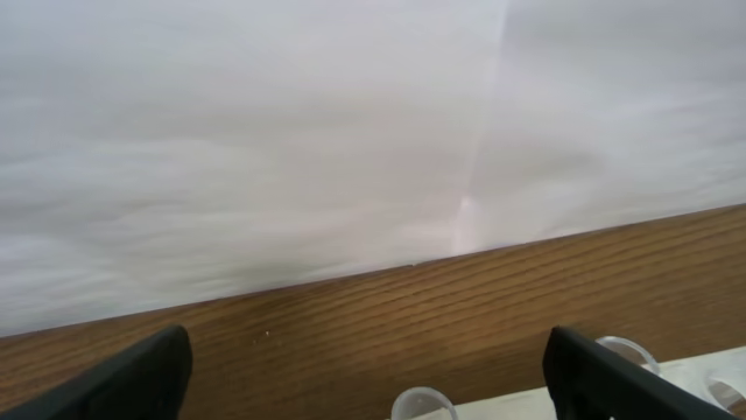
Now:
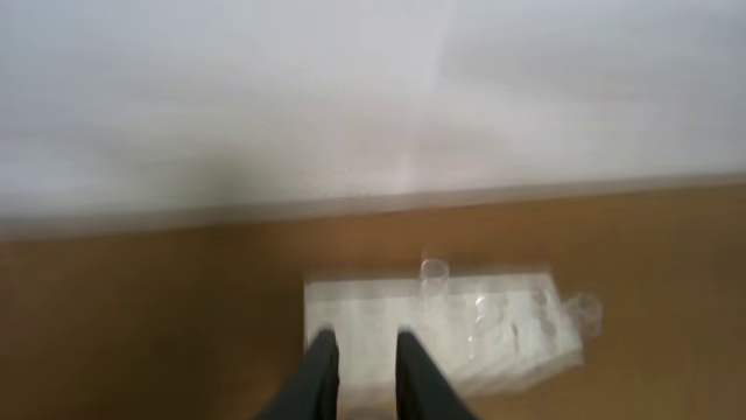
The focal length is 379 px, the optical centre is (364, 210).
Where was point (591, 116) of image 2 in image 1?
[699, 126]
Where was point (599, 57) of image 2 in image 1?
[704, 38]
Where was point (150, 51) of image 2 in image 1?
[104, 100]
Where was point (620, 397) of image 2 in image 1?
out of view
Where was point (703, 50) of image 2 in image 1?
out of view
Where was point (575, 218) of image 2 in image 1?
[719, 269]
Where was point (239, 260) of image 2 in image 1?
[248, 394]
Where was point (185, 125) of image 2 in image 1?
[165, 205]
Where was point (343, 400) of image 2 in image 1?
out of view
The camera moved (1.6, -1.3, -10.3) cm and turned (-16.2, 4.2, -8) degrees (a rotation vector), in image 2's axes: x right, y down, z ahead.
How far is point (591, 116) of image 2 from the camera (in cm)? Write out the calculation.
Match in image 1: (699, 126)
Lens distortion: small
Corrected for the turn = (699, 126) rotated by (16.2, -4.2, 8) degrees = (695, 62)
Disparity in x = 695 − 591 = 104 px
Pixels from centre = 695 − 364 = 331 px
Depth = (focal length × move right − pixels from centre × move ahead) ÷ disparity = (379 × 1.6 − 331 × (-10.3)) ÷ 104 = (606.4 − (-3409.3)) ÷ 104 = 4015.7 ÷ 104 = 38.6 cm
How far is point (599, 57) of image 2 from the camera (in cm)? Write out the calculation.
Match in image 1: (704, 38)
Lens distortion: small
Corrected for the turn = (704, 38) rotated by (16.2, -4.2, 8) degrees = (737, -38)
Disparity in x = 737 − 599 = 138 px
Pixels from centre = 737 − 364 = 373 px
Depth = (focal length × move right − pixels from centre × move ahead) ÷ disparity = (379 × 1.6 − 373 × (-10.3)) ÷ 138 = (606.4 − (-3841.9)) ÷ 138 = 4448.3 ÷ 138 = 32.2 cm
